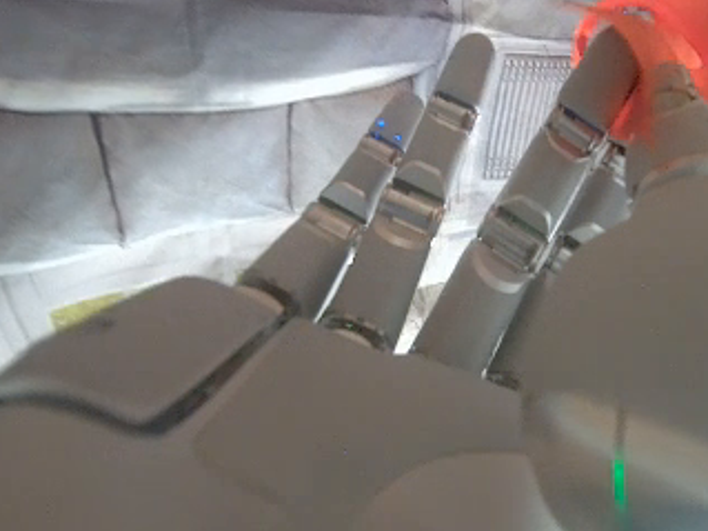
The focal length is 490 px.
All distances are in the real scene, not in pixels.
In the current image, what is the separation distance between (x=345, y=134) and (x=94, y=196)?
276 mm

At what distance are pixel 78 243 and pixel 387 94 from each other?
37.5 cm

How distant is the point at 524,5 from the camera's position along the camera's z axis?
2.086 ft

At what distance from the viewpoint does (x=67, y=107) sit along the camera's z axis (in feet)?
1.771

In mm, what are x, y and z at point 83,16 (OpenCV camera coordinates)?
(-243, -216, 518)

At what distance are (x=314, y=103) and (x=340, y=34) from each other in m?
0.082

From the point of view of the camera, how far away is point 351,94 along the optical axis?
24.66 inches

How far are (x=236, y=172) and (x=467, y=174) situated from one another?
0.331 meters

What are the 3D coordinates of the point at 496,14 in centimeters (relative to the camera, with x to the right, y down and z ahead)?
(19.1, -31.2, 62.4)

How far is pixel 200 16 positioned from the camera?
0.536 metres

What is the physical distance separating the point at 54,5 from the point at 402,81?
354mm

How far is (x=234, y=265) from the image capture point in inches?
27.34

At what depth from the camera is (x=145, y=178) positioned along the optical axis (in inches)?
22.89

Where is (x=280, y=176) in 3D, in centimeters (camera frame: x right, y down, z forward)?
(-8.6, -10.6, 65.8)

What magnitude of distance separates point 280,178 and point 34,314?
28.9cm

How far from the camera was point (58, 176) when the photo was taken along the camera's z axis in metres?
0.561

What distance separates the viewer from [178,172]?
23.33 inches

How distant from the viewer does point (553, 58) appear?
0.678 meters
